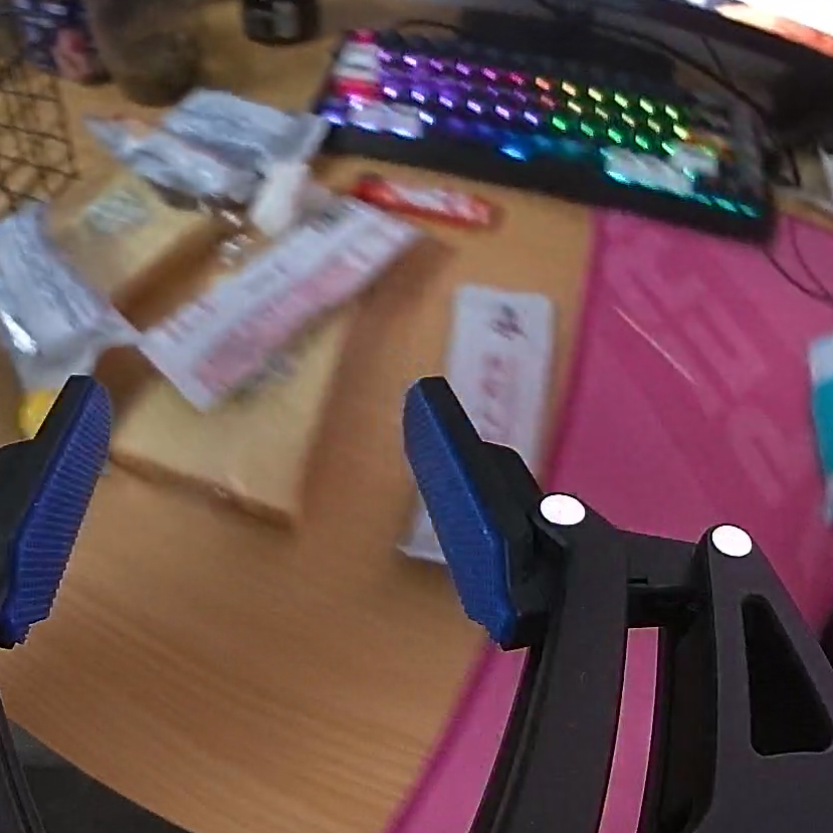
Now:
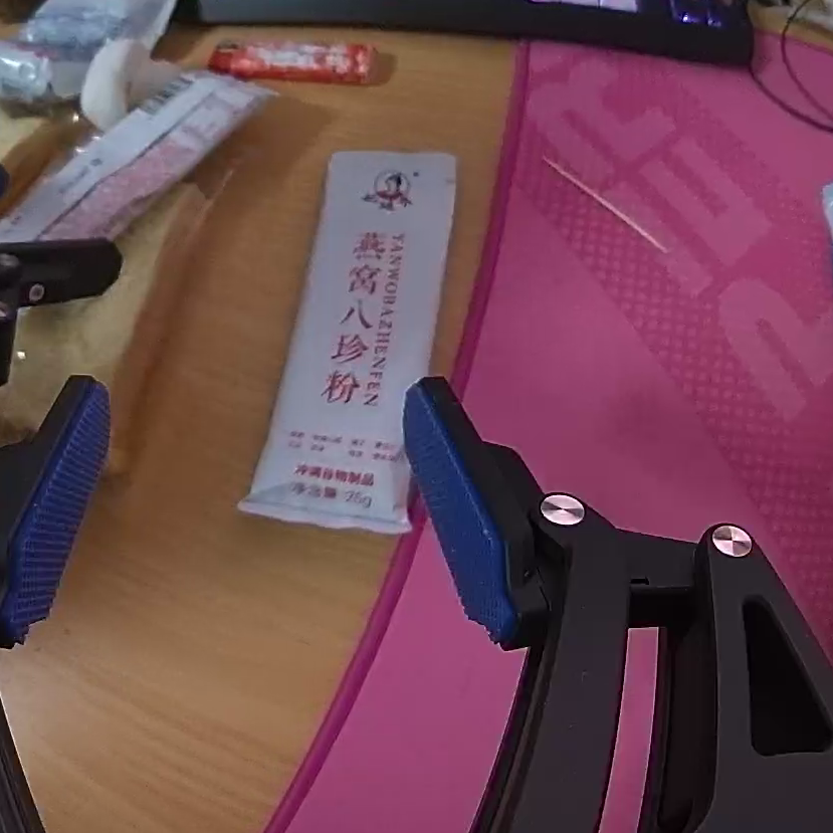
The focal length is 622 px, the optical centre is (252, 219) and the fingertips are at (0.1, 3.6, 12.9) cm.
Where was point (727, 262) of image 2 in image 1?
[736, 394]
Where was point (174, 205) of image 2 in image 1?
[343, 314]
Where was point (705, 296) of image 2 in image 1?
[719, 418]
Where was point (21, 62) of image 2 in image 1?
[193, 161]
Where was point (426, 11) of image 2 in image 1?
[529, 174]
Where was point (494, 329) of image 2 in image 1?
[577, 432]
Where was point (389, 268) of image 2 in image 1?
[506, 382]
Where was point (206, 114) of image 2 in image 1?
[371, 242]
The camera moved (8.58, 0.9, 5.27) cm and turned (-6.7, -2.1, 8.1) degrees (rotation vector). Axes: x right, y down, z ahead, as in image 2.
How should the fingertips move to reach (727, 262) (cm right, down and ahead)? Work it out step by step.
In image 1: (736, 394)
Lens distortion: too large to triangulate
Depth ≈ 17.6 cm
Right of the camera ≈ 17.2 cm
Down from the camera ≈ 1.5 cm
From the fingertips = (right, down, depth) − fingertips = (17.2, 1.5, 17.6) − (0.1, 3.6, 12.9) = (17.1, -2.1, 4.7) cm
Is that point where the fingertips would close? no
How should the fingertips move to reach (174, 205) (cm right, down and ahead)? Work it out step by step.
In image 1: (343, 314)
Lens distortion: small
With the camera's turn undone = (343, 314) rotated by (6.7, 2.1, -8.1) degrees = (373, 226)
Parallax in x = 373 − 174 = 199 px
Pixels from centre = 373 − 252 = 121 px
Depth = (focal length × move right − pixels from centre × move ahead) ÷ parallax = (622 × 8.58 − 121 × 5.27) ÷ 199 = (5336.76 − 637.67) ÷ 199 = 4699.09 ÷ 199 = 23.6 cm
Right of the camera = (x − centre x) × depth ÷ focal length = (174 − 252) × 23.6 ÷ 622 = -3.0 cm
Down from the camera = (y − centre y) × depth ÷ focal length = (205 − 219) × 23.6 ÷ 622 = -0.5 cm
From the fingertips = (right, down, depth) − fingertips = (-3.0, -0.5, 23.6) − (0.1, 3.6, 12.9) = (-3.1, -4.1, 10.7) cm
Is that point where the fingertips would close? no
